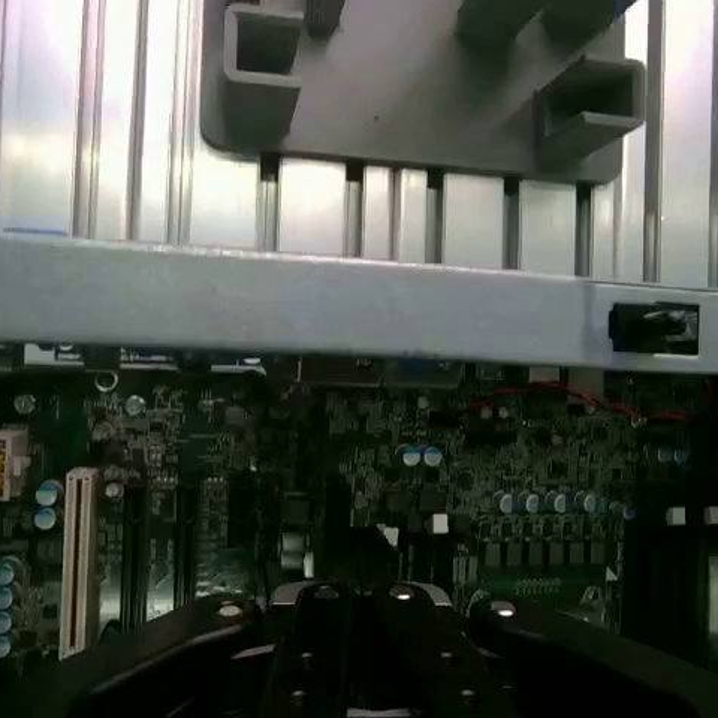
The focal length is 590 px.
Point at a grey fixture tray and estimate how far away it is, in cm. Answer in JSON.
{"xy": [521, 89], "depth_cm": 28.5}
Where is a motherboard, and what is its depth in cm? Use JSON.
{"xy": [480, 479], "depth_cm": 26.3}
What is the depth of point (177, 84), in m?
0.26
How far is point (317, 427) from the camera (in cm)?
25.0
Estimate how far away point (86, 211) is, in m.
0.25
